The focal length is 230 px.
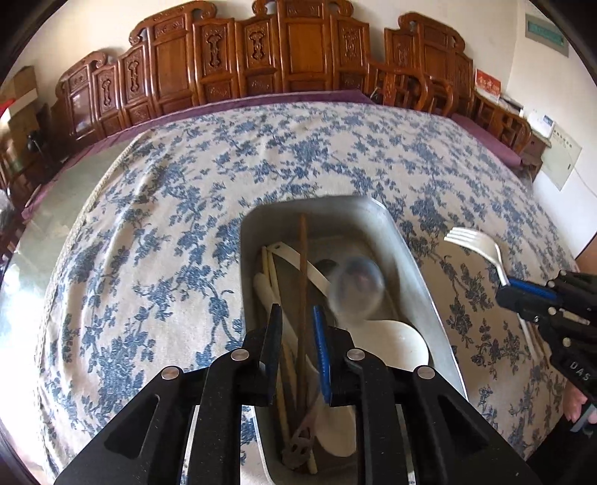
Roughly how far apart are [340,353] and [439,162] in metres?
0.419

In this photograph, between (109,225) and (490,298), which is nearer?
(490,298)

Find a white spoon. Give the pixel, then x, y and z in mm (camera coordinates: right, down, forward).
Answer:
[392, 341], at (69, 64, 150)

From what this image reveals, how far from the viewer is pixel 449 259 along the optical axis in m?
0.218

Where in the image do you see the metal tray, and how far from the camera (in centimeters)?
[402, 263], 16.6 centimeters

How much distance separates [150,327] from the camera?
0.569ft

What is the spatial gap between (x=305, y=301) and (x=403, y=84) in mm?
963

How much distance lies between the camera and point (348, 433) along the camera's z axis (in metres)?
0.121

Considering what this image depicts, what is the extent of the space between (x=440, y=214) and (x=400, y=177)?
0.278 feet

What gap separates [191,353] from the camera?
16.3 cm

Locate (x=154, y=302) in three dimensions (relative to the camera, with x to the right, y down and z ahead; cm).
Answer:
(-13.9, 4.7, 18.8)

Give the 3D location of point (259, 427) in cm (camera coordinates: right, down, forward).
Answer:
(-2.0, 8.9, 9.2)

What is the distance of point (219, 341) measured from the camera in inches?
6.68

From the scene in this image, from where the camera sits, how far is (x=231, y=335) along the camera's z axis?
174 millimetres

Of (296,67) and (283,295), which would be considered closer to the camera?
(283,295)

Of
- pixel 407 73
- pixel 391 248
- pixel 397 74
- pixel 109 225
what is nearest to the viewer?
pixel 391 248

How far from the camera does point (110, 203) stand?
11.18 inches

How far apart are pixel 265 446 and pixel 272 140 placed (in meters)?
0.412

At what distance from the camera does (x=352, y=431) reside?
12.2 cm

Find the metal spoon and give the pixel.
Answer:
(359, 289)
